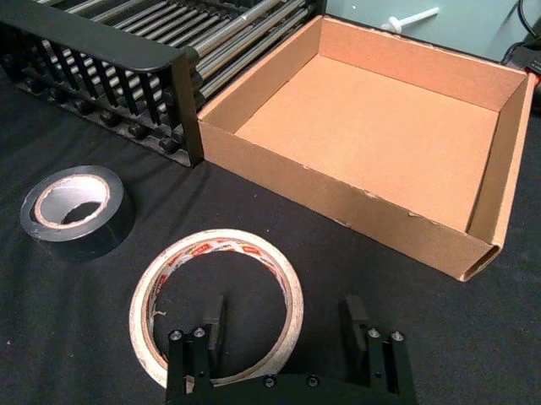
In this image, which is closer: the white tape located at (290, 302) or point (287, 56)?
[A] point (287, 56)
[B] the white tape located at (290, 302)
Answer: [B]
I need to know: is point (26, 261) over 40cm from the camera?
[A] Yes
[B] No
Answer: [B]
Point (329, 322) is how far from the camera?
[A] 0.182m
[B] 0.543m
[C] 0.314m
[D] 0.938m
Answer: [A]
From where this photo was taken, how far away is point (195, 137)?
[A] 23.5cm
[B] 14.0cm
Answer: [A]
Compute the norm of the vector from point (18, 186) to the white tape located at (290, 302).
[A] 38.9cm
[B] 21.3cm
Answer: [B]
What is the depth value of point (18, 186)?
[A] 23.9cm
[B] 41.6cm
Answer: [A]
